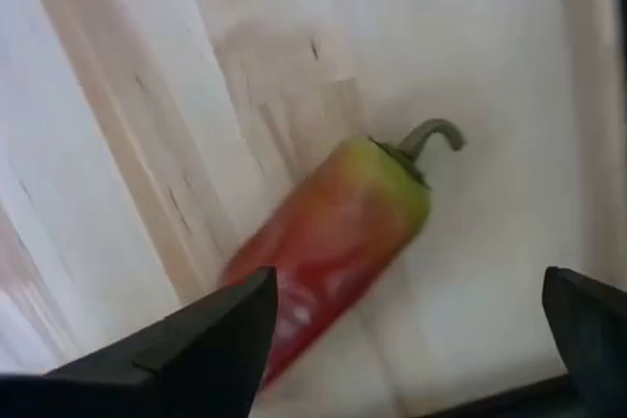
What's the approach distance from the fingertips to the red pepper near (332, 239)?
22 mm

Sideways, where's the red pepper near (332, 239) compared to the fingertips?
Left 23 mm

